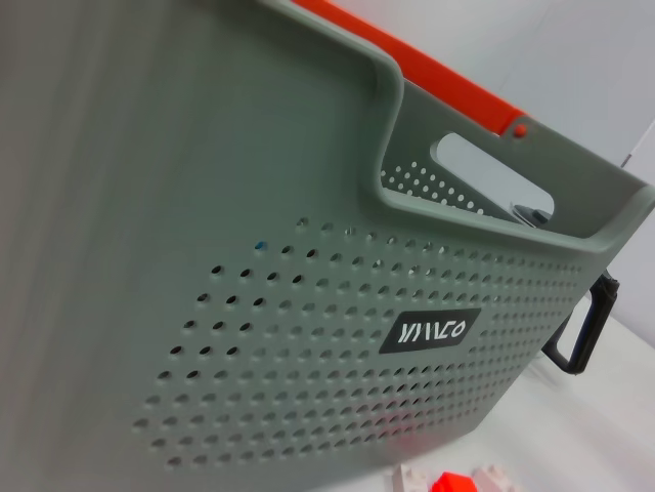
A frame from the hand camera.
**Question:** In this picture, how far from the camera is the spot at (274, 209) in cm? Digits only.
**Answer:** 17.6

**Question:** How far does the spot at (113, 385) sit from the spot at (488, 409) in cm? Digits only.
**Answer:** 27.1

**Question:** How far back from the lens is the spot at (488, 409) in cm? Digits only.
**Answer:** 39.1

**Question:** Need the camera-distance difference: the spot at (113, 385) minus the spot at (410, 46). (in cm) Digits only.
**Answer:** -30.7

